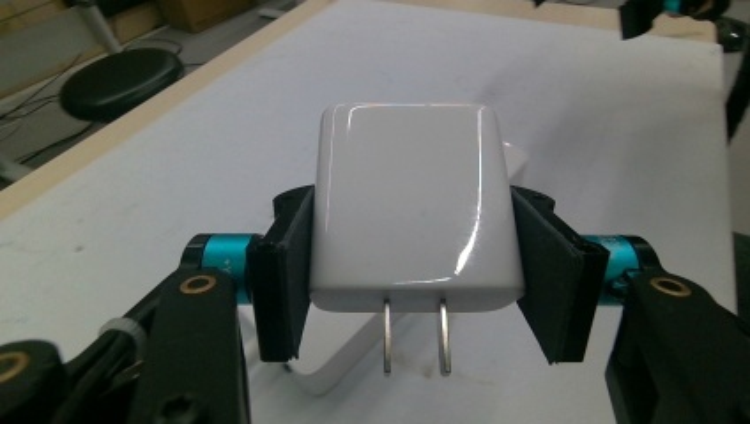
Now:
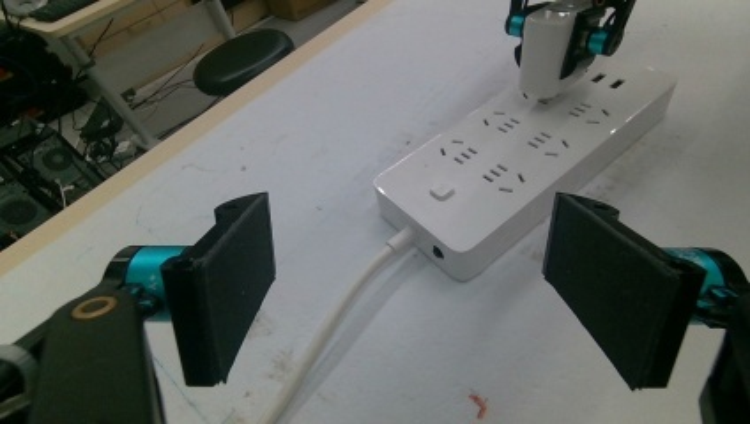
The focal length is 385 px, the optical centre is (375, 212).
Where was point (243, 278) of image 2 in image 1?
on the gripper
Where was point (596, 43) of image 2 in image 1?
hidden
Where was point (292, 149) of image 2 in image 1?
[142, 222]
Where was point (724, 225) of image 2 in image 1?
hidden
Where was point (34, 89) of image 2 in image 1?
out of view
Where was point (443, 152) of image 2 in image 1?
hidden
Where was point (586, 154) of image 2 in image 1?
hidden
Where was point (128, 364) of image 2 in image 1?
on the gripper
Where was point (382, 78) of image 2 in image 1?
[255, 133]
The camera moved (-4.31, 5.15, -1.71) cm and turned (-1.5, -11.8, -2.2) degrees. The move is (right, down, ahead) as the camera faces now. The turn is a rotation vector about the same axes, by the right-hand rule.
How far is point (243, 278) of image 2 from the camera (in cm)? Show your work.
In image 1: it moves with the camera, so can't triangulate
Depth ≈ 8.5 cm
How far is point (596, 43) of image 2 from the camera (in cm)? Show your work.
In image 1: hidden, so can't triangulate
Depth ≈ 22.6 cm
